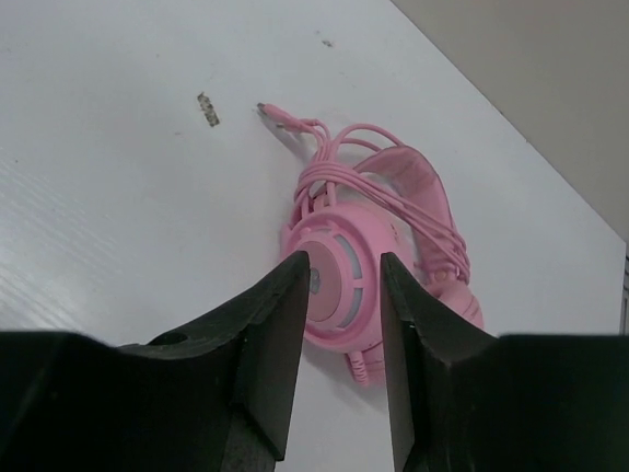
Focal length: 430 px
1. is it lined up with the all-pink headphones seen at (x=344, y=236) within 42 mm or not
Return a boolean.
False
